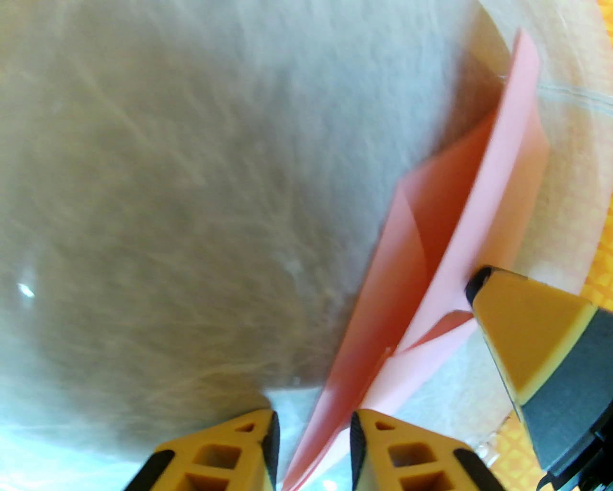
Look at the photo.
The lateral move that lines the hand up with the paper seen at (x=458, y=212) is 0.057 m to the right.
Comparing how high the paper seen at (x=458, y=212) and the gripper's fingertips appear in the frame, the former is higher.
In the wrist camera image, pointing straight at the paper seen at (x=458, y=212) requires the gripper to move up.
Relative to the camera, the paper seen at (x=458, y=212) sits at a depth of 0.097 m.
